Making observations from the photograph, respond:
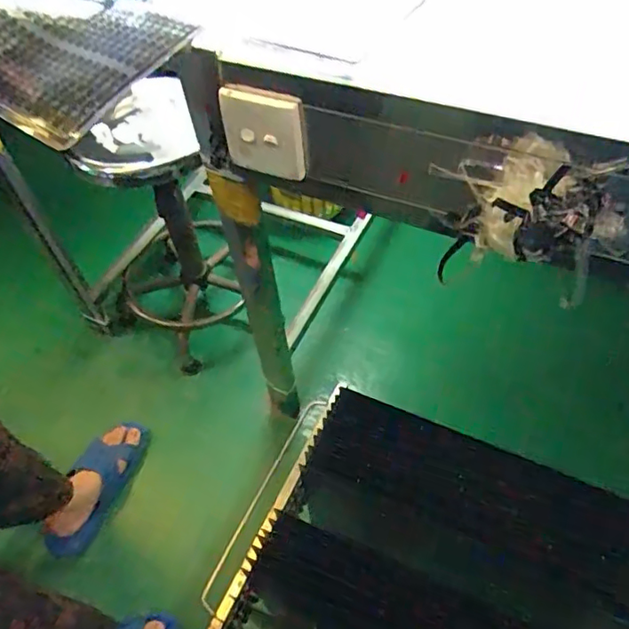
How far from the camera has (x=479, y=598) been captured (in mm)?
705

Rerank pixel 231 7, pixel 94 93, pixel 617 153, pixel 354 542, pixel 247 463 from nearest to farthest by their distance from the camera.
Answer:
pixel 617 153
pixel 94 93
pixel 354 542
pixel 247 463
pixel 231 7

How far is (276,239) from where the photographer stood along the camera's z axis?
1.500 meters

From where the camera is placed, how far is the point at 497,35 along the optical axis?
1.108 meters

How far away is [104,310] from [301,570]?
2.701 ft

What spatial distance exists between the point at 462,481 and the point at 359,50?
1.158 meters

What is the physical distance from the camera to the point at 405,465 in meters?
0.805

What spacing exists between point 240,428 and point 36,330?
53.4 centimetres

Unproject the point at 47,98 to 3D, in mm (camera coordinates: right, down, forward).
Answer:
(-255, -207, 541)

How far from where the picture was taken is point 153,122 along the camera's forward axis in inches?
41.81

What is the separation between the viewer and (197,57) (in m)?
0.569

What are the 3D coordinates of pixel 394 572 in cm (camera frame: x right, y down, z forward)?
(10.6, 34.0, 74.4)

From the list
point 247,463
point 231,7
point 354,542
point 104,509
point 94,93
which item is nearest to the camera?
point 94,93

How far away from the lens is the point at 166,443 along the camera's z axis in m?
1.262

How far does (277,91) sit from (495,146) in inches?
8.45

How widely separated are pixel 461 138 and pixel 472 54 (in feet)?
2.955

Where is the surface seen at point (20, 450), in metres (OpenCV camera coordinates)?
(-0.471, 0.219, 0.906)

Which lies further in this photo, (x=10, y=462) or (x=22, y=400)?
(x=22, y=400)

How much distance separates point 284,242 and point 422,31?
597 millimetres

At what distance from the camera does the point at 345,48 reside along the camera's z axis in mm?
1522

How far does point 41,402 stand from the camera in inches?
50.67

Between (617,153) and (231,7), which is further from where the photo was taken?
(231,7)

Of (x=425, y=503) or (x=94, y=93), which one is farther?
(x=425, y=503)
